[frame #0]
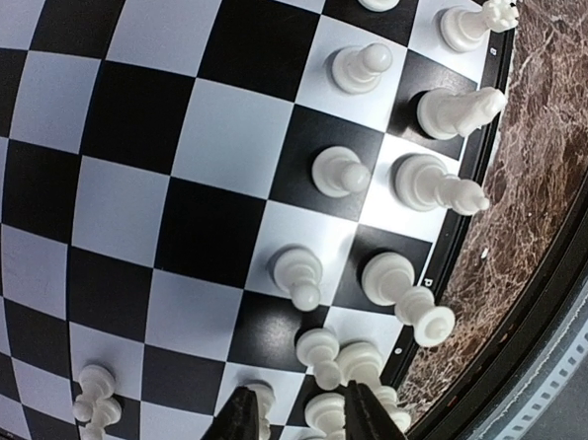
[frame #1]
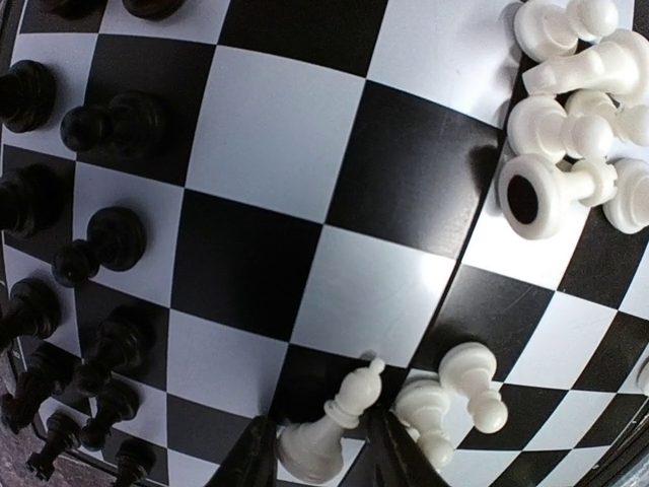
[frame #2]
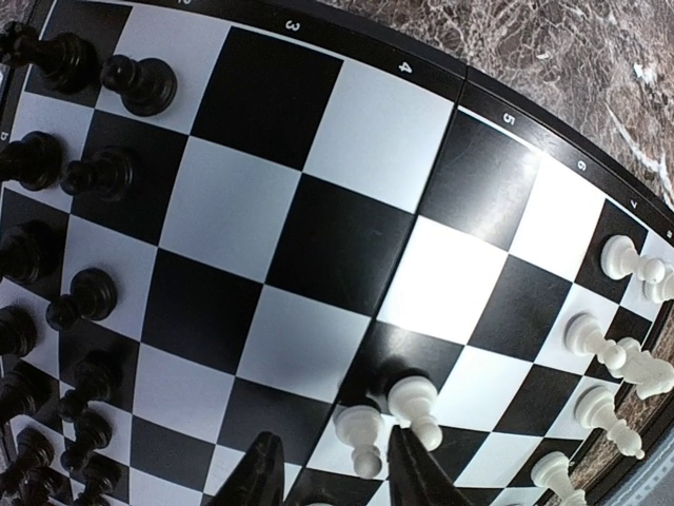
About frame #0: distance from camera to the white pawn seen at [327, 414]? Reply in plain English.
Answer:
12.1 cm or so.
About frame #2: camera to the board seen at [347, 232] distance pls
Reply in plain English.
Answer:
Maybe 9.5 cm.
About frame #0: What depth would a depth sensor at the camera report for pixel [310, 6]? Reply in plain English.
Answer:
9.4 cm or so.
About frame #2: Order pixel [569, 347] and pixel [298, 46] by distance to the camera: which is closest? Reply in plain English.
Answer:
Pretty sure it's pixel [298, 46].
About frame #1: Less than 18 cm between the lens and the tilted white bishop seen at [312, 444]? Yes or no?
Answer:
Yes
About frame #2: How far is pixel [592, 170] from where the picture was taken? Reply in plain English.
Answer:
Its depth is about 9.5 cm.
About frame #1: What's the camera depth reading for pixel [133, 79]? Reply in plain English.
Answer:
The depth is 6.4 cm.
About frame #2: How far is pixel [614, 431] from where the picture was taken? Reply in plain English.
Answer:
That's 9.9 cm.
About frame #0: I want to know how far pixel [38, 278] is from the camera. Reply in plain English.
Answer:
10.0 cm from the camera.
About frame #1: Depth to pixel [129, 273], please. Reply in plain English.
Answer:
About 8.0 cm from the camera.
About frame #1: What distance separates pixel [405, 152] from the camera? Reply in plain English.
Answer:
6.8 cm from the camera.
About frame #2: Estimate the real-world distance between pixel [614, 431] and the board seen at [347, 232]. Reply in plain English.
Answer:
It comes to 13.1 cm.
